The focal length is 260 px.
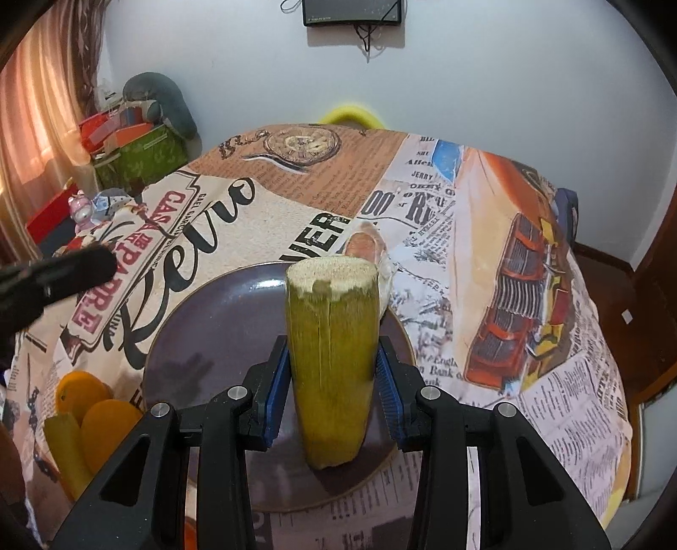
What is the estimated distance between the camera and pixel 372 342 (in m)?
0.098

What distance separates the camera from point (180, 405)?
0.490 feet

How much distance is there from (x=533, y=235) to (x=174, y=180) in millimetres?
537

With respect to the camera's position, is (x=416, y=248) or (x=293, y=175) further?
(x=293, y=175)

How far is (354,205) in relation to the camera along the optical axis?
31.9 centimetres

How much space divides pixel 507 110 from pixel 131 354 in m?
1.376

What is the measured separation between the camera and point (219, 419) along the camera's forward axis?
0.209ft

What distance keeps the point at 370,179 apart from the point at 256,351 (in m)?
0.286

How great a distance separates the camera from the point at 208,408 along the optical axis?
0.221 feet

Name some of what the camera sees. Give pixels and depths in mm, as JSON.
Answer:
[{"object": "yellow-green sugarcane stick", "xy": [331, 355], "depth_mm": 91}, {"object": "dark purple plate", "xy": [202, 339], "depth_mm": 189}, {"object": "printed newspaper-pattern cloth", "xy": [486, 253], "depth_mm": 246}]

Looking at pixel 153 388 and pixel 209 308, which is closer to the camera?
pixel 153 388

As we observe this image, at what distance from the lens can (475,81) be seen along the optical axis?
0.726m

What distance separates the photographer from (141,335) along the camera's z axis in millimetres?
192

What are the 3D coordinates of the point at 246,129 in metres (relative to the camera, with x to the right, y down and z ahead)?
(-0.440, -0.789, 1.157)

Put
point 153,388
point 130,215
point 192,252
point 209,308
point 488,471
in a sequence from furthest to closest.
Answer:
point 130,215 > point 192,252 > point 209,308 > point 153,388 > point 488,471

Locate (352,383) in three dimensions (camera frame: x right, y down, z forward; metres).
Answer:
(0.009, 0.040, 0.096)

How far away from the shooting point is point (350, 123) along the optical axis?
1.019 m

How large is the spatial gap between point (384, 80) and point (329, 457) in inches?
48.01
